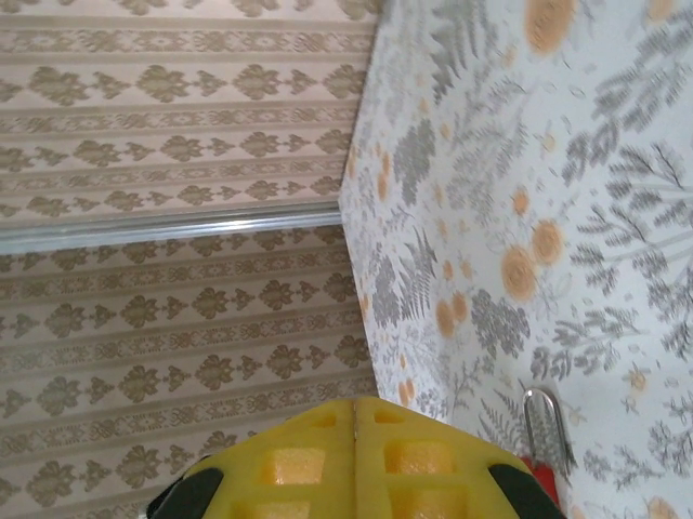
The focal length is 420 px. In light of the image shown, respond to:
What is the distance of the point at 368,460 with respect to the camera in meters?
0.07

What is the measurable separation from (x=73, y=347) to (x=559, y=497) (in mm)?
832

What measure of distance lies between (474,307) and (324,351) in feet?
1.71

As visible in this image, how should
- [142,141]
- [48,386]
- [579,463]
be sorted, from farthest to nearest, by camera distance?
[48,386] > [142,141] > [579,463]

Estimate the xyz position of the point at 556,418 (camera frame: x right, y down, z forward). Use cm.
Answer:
(14.1, 11.0, 28.7)

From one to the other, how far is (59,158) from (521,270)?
0.74 m

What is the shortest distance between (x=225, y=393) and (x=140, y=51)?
0.58 metres

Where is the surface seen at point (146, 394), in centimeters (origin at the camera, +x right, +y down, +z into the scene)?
(-37.5, 25.0, 77.5)

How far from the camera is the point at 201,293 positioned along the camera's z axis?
0.87 metres

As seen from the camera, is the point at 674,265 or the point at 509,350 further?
the point at 509,350

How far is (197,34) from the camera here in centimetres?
54.7

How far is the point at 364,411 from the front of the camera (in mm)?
83

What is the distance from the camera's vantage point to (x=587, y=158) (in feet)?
0.78

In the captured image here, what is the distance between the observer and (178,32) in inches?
21.28

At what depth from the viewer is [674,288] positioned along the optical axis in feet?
0.64

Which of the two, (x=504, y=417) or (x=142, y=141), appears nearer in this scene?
(x=504, y=417)

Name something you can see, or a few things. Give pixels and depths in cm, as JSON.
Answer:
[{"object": "silver shackle", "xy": [548, 427], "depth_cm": 29.8}]

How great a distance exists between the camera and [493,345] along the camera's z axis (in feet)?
1.18
